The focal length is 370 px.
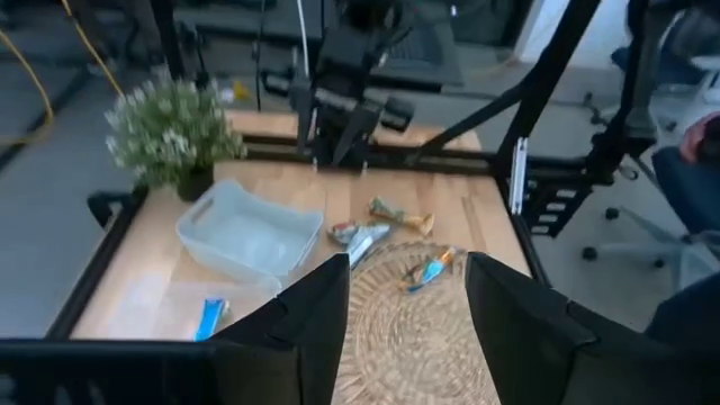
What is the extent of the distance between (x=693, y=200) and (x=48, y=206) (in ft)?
9.03

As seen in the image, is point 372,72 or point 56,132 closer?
point 372,72

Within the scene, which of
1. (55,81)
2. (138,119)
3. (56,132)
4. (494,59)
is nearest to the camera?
(138,119)

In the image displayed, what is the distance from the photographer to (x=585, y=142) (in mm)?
2505

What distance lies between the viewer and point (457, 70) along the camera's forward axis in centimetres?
105.6

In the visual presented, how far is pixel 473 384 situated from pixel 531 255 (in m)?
0.29

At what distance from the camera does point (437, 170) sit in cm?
83.3

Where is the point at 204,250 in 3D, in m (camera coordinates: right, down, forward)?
(-0.236, 0.065, 0.538)

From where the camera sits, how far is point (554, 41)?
24.61 inches

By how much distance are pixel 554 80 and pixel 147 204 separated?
787 mm

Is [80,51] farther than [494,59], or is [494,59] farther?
[494,59]

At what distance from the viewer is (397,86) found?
1029 millimetres

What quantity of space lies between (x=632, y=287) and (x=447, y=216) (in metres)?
1.48

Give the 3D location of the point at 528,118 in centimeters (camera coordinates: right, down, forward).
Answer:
(33.1, -17.5, 72.7)

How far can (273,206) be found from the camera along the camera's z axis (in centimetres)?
63.5

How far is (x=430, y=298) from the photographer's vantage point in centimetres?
60.0

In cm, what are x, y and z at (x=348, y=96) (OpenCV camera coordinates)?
(-1.7, -12.8, 42.2)

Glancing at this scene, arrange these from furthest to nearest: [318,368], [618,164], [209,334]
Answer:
[618,164] → [209,334] → [318,368]

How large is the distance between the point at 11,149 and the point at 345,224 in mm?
2277

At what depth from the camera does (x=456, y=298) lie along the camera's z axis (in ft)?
1.99

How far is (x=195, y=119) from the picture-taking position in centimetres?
56.2

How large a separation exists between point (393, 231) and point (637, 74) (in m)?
0.55

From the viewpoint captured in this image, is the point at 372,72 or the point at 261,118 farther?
the point at 372,72
